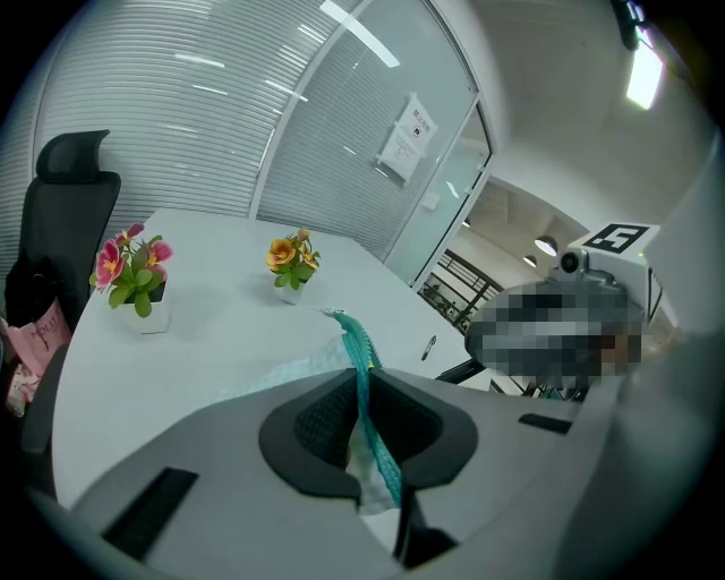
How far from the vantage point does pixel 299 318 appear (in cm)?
33.8

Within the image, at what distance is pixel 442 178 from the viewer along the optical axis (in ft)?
4.678

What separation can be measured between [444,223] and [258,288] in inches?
84.21

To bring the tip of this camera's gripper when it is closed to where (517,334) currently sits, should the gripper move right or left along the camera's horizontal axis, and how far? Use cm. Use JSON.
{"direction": "right", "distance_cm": 8.1}

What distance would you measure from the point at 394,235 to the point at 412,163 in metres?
0.569

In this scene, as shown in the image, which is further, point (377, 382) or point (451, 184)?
point (451, 184)

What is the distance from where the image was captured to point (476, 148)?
4.497ft

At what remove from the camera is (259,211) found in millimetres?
674

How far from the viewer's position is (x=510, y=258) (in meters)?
3.590

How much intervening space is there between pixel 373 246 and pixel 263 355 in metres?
1.170

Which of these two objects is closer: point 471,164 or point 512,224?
point 471,164

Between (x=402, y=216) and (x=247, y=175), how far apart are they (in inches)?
43.19

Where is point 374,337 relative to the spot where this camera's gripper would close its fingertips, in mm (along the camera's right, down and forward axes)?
(24, 66, 284)

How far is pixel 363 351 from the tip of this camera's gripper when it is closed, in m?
0.017

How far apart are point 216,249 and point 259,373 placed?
1.233ft

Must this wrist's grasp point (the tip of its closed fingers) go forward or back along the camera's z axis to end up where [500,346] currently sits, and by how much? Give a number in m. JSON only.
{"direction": "back", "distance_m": 0.030}

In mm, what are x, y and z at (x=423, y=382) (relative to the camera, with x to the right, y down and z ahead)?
(34, 52, 83)

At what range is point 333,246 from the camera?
78.5cm

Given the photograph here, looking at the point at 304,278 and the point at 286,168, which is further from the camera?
the point at 286,168

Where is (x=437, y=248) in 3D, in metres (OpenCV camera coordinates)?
(0.989, -0.490, 2.059)

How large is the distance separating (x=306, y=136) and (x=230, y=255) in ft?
1.994

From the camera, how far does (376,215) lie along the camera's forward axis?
3.666 feet

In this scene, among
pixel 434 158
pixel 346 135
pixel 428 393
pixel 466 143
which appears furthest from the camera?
pixel 466 143

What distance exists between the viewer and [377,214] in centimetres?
111.7

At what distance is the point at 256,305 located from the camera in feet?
1.019

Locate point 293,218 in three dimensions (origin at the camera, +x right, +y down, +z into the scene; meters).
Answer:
(-0.335, -0.346, 0.794)

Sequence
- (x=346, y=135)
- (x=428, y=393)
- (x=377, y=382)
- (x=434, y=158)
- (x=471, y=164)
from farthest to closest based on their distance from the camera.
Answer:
(x=471, y=164) > (x=434, y=158) > (x=346, y=135) > (x=377, y=382) > (x=428, y=393)
